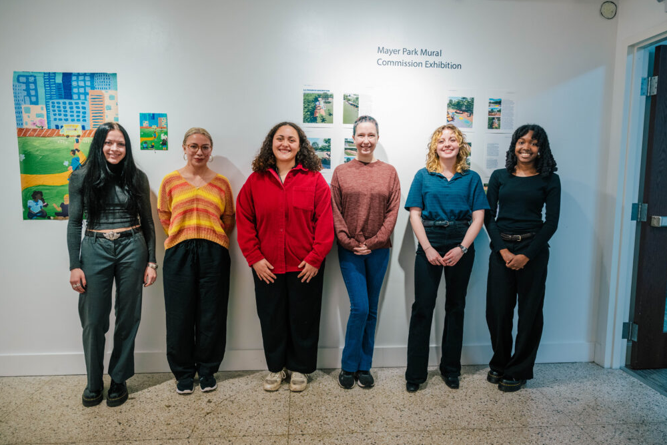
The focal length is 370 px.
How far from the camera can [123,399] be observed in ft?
7.73

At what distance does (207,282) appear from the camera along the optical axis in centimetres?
244

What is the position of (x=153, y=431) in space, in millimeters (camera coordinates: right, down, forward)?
(-1017, 1177, 2080)

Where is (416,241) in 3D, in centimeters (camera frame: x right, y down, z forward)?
(63, 14, 280)

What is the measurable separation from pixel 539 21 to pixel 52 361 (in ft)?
14.3

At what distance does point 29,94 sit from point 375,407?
312 centimetres

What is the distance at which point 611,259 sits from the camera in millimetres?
2846

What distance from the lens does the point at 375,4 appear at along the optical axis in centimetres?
264

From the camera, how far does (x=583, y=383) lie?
104 inches

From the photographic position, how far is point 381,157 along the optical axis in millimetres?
2724

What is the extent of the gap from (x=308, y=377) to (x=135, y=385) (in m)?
1.20

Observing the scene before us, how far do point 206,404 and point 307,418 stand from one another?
2.17 ft

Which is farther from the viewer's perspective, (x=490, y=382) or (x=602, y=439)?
(x=490, y=382)

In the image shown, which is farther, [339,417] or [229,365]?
[229,365]

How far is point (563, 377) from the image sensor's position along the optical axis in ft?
8.96

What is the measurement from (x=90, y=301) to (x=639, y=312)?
12.8 ft

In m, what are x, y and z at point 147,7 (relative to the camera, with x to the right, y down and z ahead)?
(-1.28, -1.48, 2.53)

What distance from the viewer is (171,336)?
2431 mm

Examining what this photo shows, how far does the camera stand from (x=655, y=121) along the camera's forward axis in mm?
2700

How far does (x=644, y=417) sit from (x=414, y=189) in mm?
1979

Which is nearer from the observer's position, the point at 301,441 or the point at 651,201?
the point at 301,441
